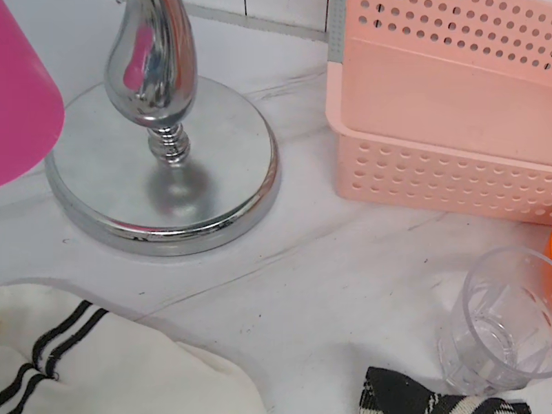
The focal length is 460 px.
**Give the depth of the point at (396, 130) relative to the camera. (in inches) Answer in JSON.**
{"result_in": 16.8}

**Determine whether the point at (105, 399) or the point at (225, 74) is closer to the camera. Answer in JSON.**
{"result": "point at (105, 399)"}

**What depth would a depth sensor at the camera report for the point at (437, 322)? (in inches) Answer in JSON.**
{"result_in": 13.1}

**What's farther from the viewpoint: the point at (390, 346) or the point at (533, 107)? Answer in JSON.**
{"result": "point at (533, 107)"}

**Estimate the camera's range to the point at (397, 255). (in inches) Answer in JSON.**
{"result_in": 14.3}

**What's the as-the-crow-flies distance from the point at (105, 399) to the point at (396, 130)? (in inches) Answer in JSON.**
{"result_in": 11.4}

